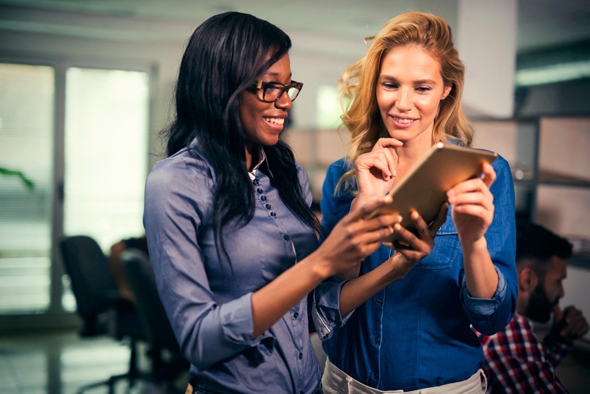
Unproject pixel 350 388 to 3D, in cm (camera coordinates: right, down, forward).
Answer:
(14, 47, 146)

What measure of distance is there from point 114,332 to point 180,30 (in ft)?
11.7

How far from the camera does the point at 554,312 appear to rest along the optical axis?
278cm

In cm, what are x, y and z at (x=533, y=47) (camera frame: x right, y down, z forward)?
(309, -193, 761)

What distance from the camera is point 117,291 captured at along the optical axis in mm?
4246

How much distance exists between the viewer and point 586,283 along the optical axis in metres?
3.24

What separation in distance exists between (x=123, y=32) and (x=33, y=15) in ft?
2.83

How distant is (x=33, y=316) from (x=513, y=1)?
18.1 feet

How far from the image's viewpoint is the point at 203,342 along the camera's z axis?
101cm

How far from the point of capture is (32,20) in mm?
5797

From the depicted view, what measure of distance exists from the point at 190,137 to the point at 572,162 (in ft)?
9.63

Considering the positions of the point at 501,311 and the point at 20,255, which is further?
the point at 20,255

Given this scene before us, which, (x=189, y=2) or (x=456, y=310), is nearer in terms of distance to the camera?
(x=456, y=310)

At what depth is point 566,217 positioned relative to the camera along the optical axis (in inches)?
137

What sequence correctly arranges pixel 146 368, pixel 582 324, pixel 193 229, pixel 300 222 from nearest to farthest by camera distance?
pixel 193 229 → pixel 300 222 → pixel 582 324 → pixel 146 368

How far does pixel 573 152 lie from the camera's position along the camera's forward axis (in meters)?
3.49

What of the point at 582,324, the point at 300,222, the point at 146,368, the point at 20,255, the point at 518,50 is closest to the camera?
the point at 300,222

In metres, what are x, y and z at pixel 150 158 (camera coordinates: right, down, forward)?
(-1.66, -0.44, 6.78)

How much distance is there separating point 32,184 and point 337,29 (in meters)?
4.38

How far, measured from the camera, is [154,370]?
3.62 metres

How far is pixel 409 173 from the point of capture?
37.9 inches

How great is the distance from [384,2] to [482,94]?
6.20 ft

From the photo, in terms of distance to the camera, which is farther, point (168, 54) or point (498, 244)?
point (168, 54)
